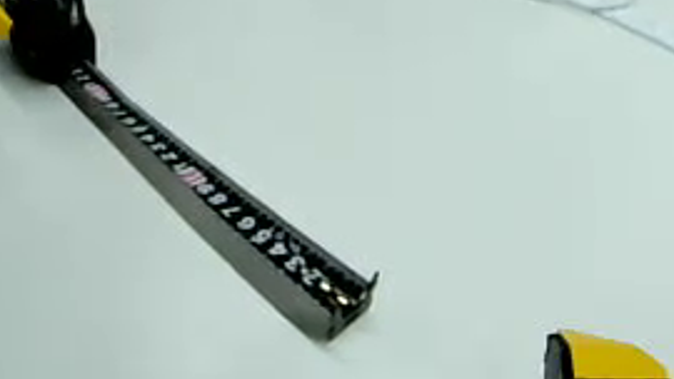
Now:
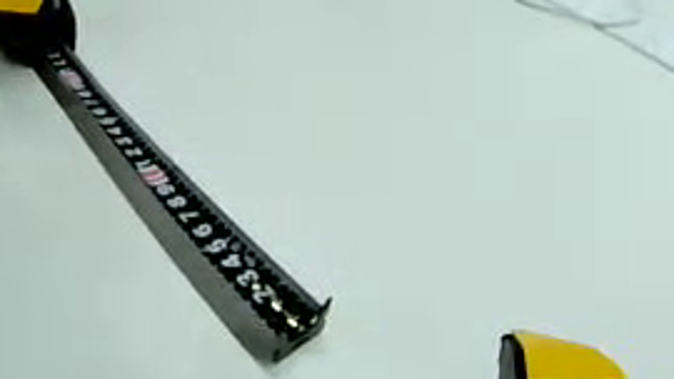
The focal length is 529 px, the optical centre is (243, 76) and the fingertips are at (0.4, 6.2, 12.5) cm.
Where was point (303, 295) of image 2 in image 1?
[350, 274]
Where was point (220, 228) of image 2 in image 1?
[263, 219]
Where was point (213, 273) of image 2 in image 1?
[262, 261]
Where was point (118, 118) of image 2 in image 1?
[149, 126]
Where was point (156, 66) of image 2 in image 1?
[171, 75]
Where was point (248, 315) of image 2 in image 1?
[299, 297]
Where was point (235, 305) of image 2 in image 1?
[286, 289]
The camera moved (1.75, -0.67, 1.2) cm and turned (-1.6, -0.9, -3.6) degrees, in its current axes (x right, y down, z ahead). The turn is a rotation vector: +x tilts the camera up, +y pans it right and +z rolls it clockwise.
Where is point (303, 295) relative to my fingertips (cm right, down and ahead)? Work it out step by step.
Match in image 1: (350, 274)
Lens distortion: noticeable, but triangulation still works here
Without the rotation = (350, 274) rotated by (1.6, 0.9, 3.6) degrees = (345, 264)
Shift in x = 345 - 303 = 42 px
Pixels from centre = 345 - 243 = 102 px
Depth = (focal length · move right - pixels from centre · move ahead) / shift = (529 · 1.75 - 102 · 1.2) / 42 = (925.75 - 122.4) / 42 = 803.35 / 42 = 19.1 cm
Right of the camera ≈ 2.3 cm
Down from the camera ≈ 8.5 cm
From the fingertips = (right, down, depth) - fingertips = (2.3, 8.5, 19.1) - (0.4, 6.2, 12.5) = (1.9, 2.3, 6.6) cm
Between the fingers? no
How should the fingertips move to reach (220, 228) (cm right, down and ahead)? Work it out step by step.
Match in image 1: (263, 219)
Lens distortion: small
Without the rotation = (263, 219) rotated by (1.6, 0.9, 3.6) degrees = (263, 205)
Shift in x = 263 - 220 = 43 px
Pixels from centre = 263 - 243 = 20 px
Depth = (focal length · move right - pixels from centre · move ahead) / shift = (529 · 1.75 - 20 · 1.2) / 43 = (925.75 - 24) / 43 = 901.75 / 43 = 21.0 cm
Right of the camera ≈ -0.9 cm
Down from the camera ≈ 6.2 cm
From the fingertips = (right, down, depth) - fingertips = (-0.9, 6.2, 21.0) - (0.4, 6.2, 12.5) = (-1.3, 0.0, 8.5) cm
Between the fingers? no
